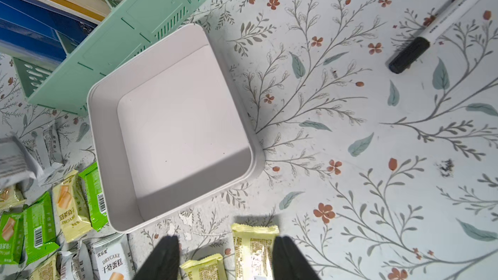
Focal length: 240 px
[INFO] the storage box at <176, 141> offset left or right of the jaws: Left 74 millimetres.
[INFO] axial distance tip to the storage box at <176, 141>: 212 millimetres.
[INFO] in-plane offset from the gripper's centerline to the whitish packet at <77, 279>: Left 196 millimetres, then down 228 millimetres.
[INFO] end effector to the whitish packet at <77, 279> axial: 119 millimetres.
